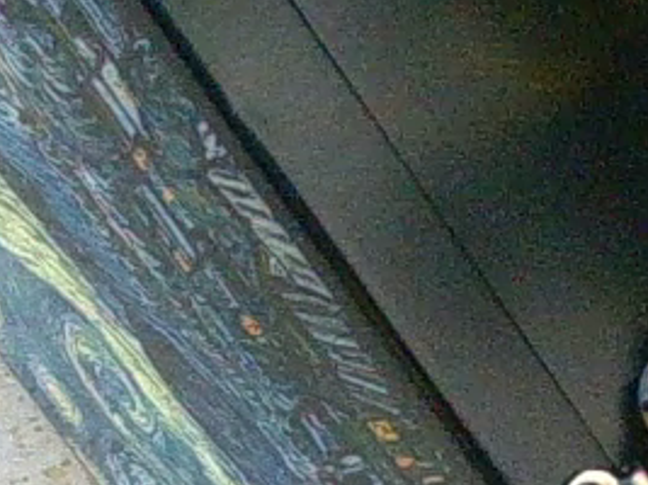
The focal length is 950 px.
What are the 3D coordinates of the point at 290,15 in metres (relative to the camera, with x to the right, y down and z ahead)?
(-0.004, -0.027, 0.112)

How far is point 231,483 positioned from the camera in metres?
0.176

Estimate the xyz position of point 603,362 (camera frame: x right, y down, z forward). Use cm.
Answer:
(3.5, 1.5, 11.7)

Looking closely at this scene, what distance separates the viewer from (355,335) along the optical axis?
11.1 centimetres

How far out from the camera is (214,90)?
107 millimetres

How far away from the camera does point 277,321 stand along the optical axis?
0.124 m

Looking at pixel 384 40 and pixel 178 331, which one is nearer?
pixel 384 40

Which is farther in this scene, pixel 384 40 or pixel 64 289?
pixel 64 289

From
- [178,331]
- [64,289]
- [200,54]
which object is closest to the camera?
[200,54]

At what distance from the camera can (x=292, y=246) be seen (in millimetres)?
111

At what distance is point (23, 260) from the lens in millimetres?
195

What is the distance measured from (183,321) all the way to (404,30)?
0.060m

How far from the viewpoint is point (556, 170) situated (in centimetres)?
12.1

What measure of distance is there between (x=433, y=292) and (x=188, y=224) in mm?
36

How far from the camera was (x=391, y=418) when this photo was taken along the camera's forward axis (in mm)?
116

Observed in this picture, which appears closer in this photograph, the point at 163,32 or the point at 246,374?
the point at 163,32

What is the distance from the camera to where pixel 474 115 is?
118mm

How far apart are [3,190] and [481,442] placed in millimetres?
110

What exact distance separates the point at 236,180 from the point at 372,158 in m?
0.016

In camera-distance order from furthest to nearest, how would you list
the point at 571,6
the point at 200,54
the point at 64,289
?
the point at 64,289 > the point at 571,6 > the point at 200,54

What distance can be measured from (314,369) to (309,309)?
0.039 ft

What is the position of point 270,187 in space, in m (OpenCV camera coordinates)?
(-0.006, -0.006, 0.107)
